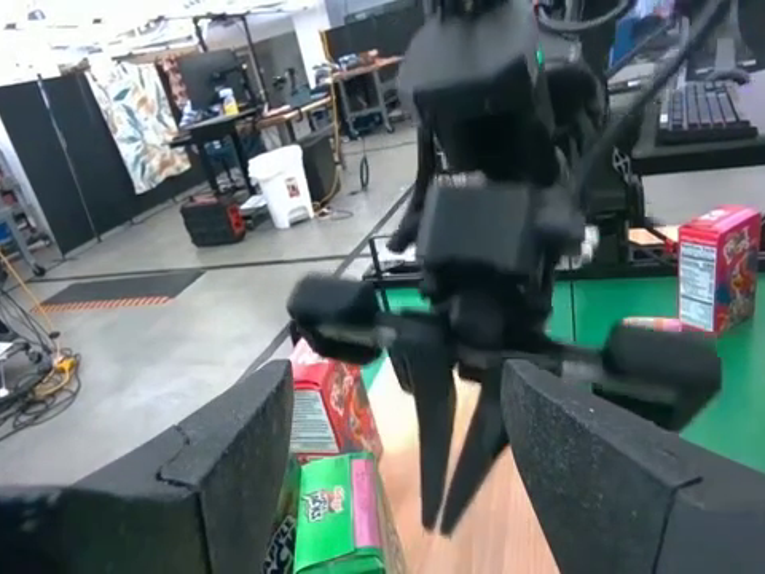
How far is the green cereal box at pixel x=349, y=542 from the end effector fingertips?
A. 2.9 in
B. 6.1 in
B
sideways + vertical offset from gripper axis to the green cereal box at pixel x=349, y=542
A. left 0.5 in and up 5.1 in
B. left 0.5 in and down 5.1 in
B
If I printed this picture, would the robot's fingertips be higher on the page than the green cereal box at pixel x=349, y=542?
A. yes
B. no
A
